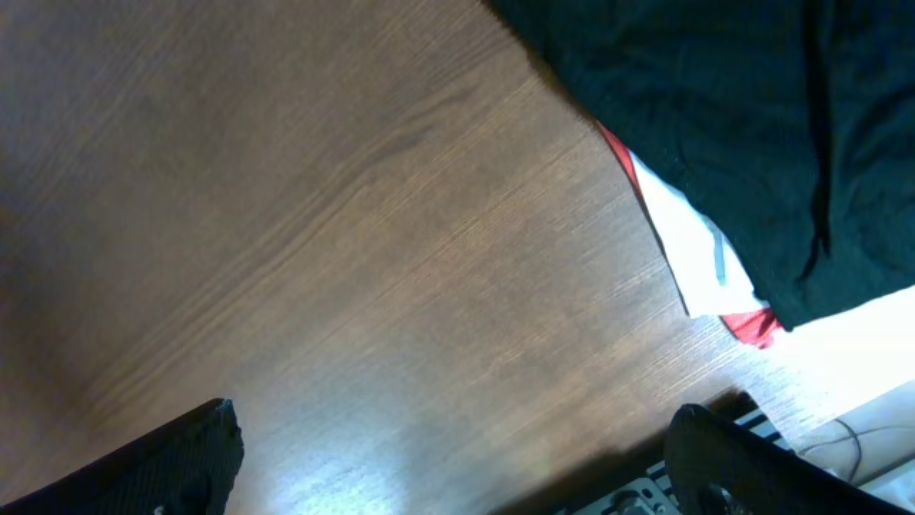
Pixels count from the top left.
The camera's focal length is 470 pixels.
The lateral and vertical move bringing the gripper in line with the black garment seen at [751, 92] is 186 millimetres to the right and 45 millimetres up.
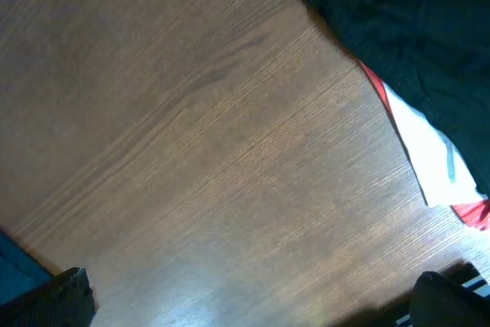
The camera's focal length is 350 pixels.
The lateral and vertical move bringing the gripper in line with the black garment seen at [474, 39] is 186 millimetres to the right and 44 millimetres up.
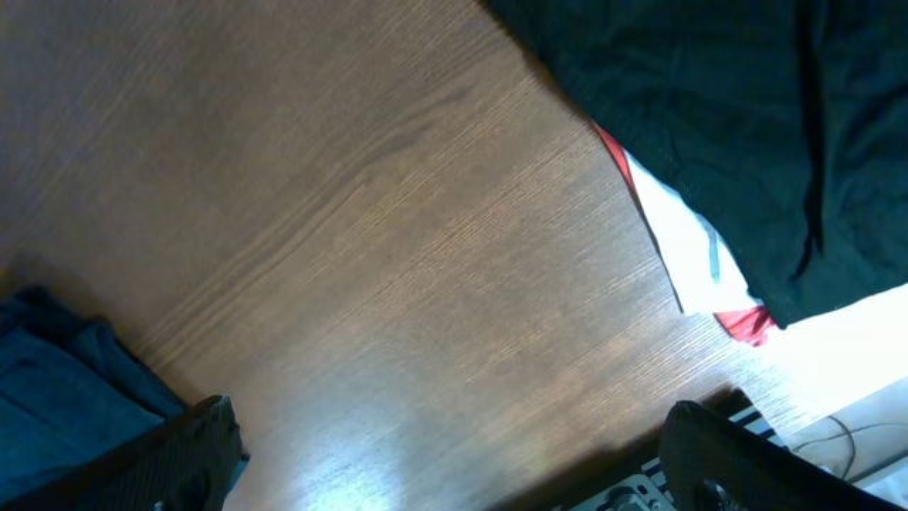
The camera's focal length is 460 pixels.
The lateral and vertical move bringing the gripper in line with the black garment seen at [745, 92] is 186 millimetres to the right and 44 millimetres up.
